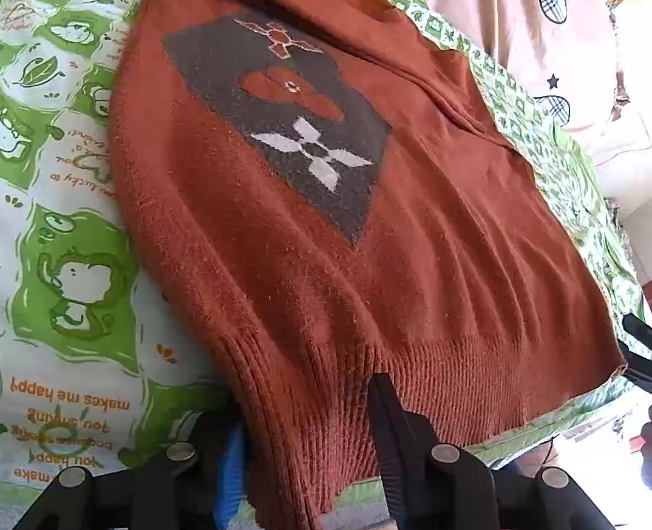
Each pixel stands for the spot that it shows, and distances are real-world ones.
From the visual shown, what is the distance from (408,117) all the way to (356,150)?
0.392ft

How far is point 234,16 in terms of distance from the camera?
217 millimetres

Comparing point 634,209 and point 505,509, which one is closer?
point 505,509

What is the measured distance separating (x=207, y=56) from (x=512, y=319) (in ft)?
0.770

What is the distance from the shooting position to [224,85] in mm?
169

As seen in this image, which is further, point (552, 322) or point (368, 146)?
point (552, 322)

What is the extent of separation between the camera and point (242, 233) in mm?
123

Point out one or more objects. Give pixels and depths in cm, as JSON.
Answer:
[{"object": "sweater", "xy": [299, 254], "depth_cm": 12.8}]

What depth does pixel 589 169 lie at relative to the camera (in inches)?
35.19

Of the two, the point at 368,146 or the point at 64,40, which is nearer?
the point at 64,40

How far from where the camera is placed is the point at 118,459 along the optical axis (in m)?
0.082

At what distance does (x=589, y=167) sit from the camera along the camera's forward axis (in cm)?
89.7

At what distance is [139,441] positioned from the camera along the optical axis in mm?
84

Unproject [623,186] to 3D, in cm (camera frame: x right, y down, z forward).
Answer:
(159.1, -44.6, 151.5)

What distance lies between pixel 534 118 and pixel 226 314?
889 mm

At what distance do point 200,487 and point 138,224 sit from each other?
7.5 centimetres

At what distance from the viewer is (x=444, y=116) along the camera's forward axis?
370 millimetres

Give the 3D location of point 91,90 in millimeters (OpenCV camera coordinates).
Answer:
(-97, -75, 123)
